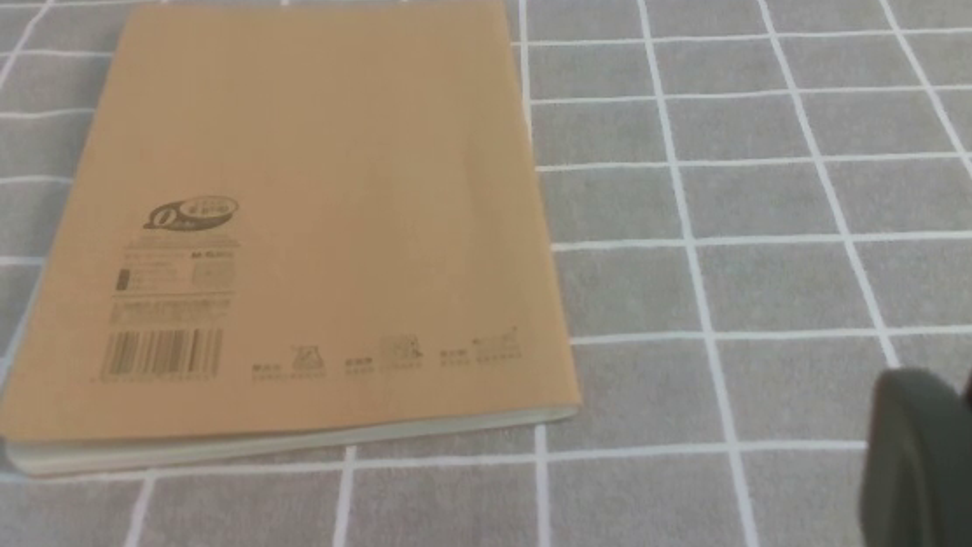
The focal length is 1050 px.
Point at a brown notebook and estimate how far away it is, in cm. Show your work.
Pixel: (317, 214)
Edge pixels: (53, 247), (539, 191)
Size in the image = √((539 − 53)² + (247 − 191)²) = 489 px
Real size ≈ 15.3 cm
Depth = focal length × real size ÷ size in the image = 1050 × 15.3 ÷ 489 = 32.9 cm
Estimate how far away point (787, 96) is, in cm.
39.5
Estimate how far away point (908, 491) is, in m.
0.089
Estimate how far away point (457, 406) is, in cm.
28.4
